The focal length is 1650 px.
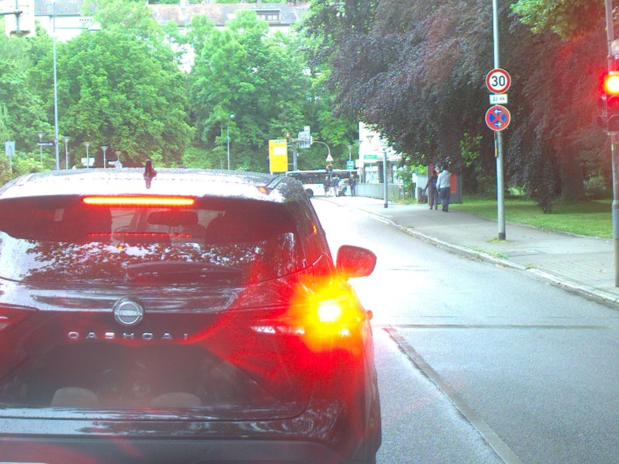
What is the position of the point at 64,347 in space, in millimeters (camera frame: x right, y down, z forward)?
(-859, 402, 5788)

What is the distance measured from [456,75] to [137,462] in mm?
45945

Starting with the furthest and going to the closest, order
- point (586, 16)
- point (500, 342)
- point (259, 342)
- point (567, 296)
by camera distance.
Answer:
point (586, 16) > point (567, 296) > point (500, 342) > point (259, 342)

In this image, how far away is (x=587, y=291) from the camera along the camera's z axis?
24.3 metres

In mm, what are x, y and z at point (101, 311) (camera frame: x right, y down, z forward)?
(-724, 274, 5730)

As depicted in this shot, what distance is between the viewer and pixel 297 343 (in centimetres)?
579

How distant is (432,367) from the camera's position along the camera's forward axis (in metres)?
14.3

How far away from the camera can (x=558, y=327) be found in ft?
60.9

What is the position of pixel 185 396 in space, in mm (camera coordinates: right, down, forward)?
(-434, 571, 5789)

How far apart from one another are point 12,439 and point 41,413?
0.44ft

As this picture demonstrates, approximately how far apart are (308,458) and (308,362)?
34 centimetres

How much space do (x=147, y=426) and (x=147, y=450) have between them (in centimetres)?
8

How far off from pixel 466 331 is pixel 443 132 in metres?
41.2

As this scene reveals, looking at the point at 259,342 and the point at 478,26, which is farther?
the point at 478,26

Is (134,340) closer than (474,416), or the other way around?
(134,340)

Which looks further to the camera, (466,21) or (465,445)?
(466,21)

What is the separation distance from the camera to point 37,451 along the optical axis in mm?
5695

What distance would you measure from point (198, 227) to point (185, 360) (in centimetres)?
46

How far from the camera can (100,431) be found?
225 inches

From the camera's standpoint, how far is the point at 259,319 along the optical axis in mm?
5740

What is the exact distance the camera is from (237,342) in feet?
19.0

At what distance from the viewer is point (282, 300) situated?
18.9 feet

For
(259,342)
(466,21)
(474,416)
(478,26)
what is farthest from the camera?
(466,21)
